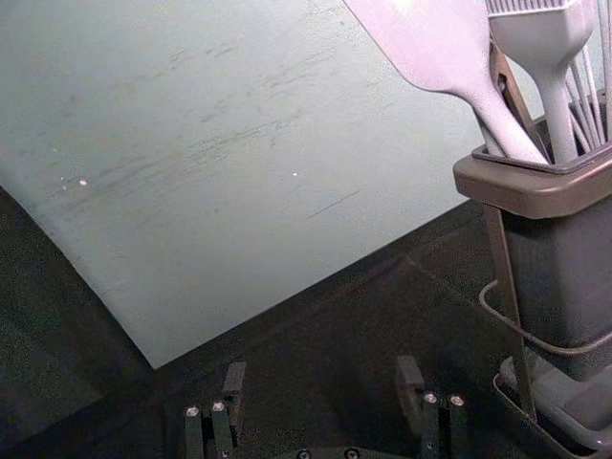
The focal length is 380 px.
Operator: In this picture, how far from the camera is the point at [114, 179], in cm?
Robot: 58.7 centimeters
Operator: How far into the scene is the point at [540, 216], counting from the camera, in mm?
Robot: 134 millimeters
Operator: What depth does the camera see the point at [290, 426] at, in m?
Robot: 0.268 meters
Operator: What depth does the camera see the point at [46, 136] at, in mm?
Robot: 543 millimeters
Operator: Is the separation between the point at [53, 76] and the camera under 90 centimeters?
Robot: Yep
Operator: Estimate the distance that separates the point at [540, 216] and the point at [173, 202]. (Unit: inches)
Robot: 22.9 inches
